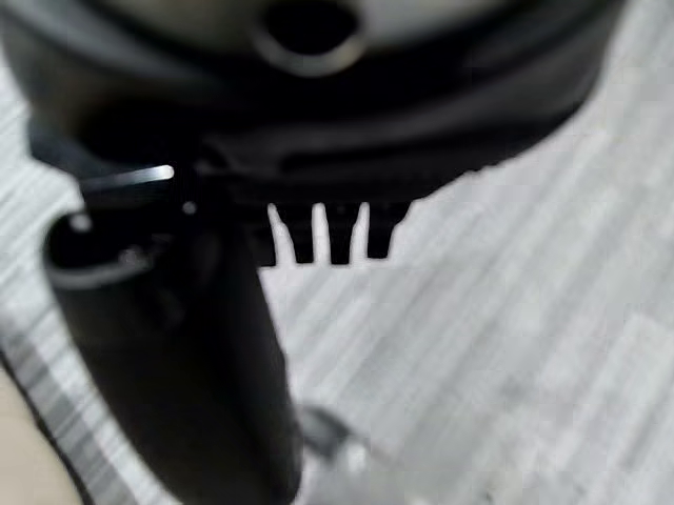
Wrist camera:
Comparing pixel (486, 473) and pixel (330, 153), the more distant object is pixel (486, 473).
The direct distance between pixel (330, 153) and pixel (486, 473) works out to 65 cm.
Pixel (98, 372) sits 6 cm from the camera.
